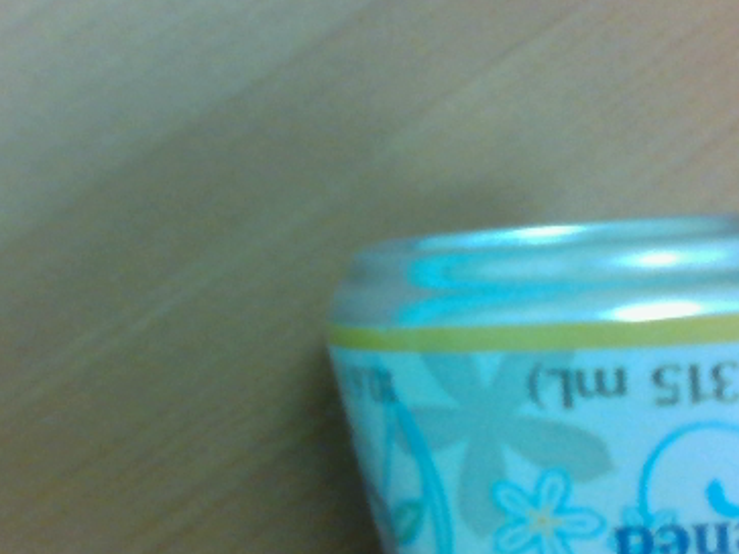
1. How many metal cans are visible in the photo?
One can
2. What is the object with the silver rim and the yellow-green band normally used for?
Holding a beverage
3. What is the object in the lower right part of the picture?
It is an upside-down, light blue metal can with a floral design.
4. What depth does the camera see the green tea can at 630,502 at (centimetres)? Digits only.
10.1
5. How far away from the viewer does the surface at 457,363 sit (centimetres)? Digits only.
10.4
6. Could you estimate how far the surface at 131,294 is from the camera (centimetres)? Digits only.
13.3
